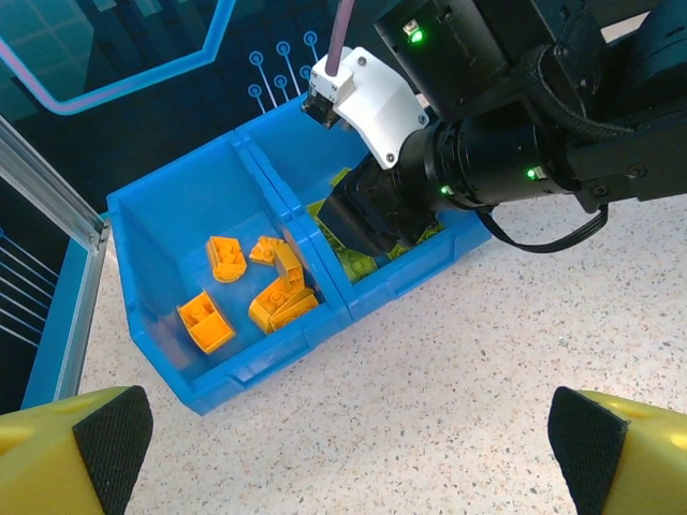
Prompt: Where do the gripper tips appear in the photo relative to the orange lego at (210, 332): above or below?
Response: below

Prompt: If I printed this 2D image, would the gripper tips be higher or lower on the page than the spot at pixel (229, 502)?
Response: higher

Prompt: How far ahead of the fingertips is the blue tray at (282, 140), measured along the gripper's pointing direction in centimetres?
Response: 41.6 cm

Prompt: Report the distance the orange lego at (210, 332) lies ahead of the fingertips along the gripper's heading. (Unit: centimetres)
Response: 24.5 cm

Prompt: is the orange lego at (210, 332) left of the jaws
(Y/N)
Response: Y

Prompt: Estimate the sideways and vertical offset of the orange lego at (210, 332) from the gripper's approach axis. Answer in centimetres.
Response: left 12.9 cm / down 16.6 cm

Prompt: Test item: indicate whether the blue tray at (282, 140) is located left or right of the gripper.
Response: left

